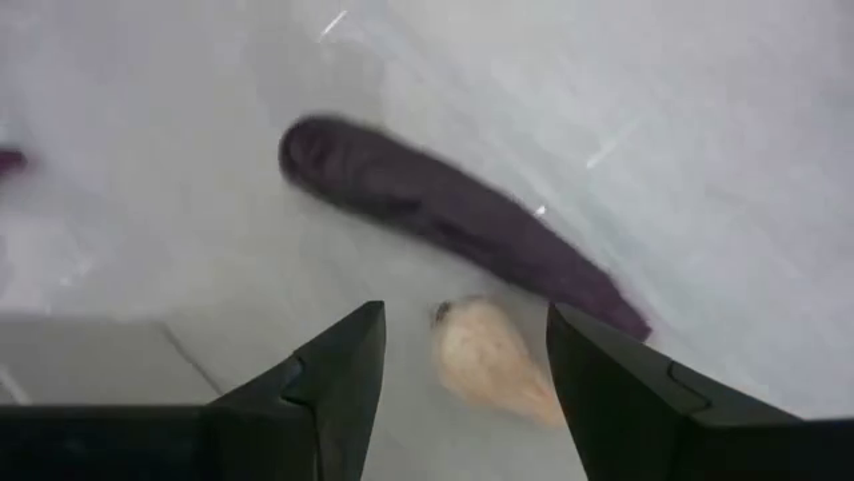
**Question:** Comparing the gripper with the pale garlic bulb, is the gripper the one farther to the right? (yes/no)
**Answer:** no

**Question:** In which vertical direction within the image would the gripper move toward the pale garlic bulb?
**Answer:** down

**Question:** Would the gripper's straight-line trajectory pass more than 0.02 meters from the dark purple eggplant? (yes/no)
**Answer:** no

